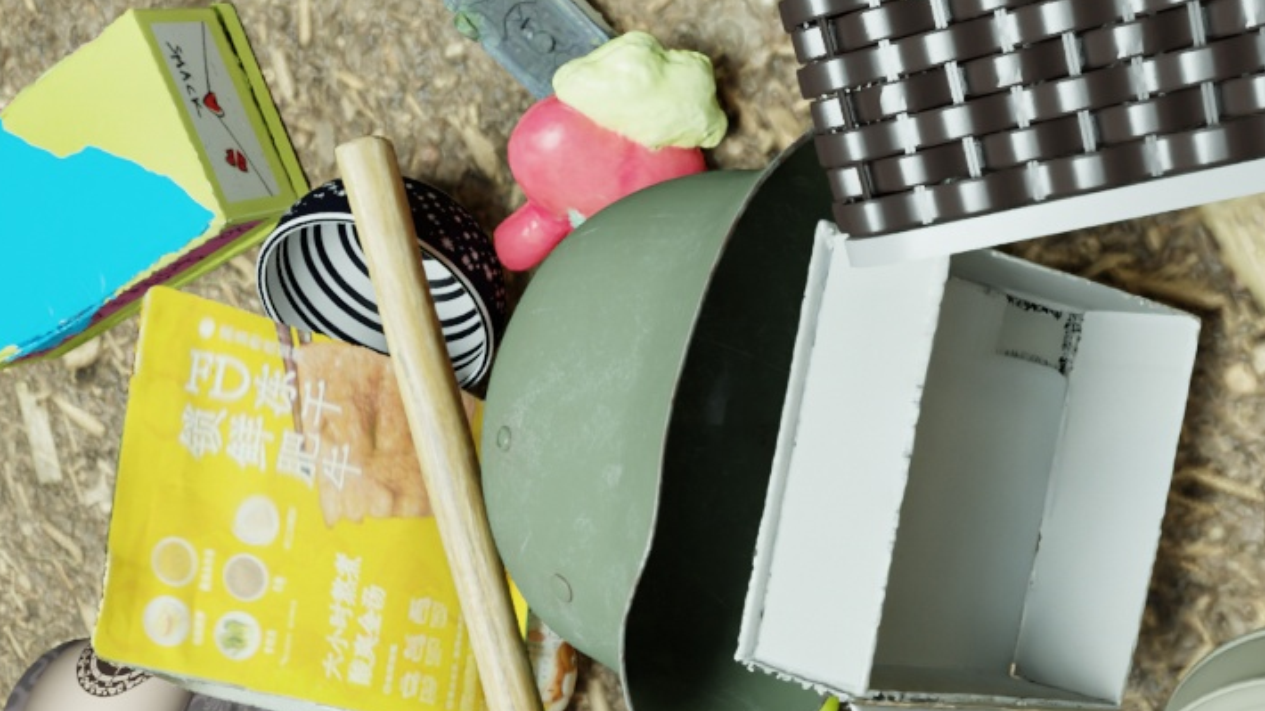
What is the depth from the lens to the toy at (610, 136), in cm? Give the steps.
Edge pixels: (494, 246), (725, 112)
Physical size parallel to the image plane: about 11.9 cm
Apparent size = sqrt((725 - 494)^2 + (246 - 112)^2) = 267 px
Focal length: about 1630 px
Distance = focal length * physical size / apparent size = 1630 * 11.9 / 267 = 72.6 cm
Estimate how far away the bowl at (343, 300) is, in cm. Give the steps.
Edge pixels: (268, 234), (508, 318)
Physical size parallel to the image plane: about 12.3 cm
Apparent size = sqrt((508 - 268)^2 + (318 - 234)^2) = 254 px
Distance = focal length * physical size / apparent size = 1630 * 12.3 / 254 = 78.9 cm
